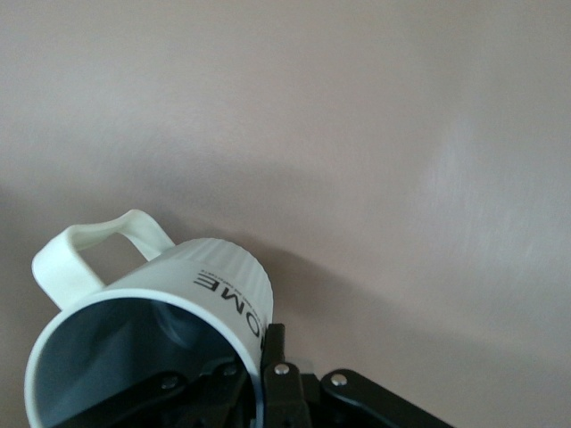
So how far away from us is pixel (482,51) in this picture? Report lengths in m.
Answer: Around 0.22 m.
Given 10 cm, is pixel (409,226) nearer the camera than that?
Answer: no
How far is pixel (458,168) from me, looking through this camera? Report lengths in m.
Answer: It's about 0.22 m away.
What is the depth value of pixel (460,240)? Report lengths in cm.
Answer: The camera is 23 cm from pixel (460,240).
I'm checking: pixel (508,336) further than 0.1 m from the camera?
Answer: yes
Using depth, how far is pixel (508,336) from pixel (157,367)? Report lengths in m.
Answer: It's about 0.22 m.
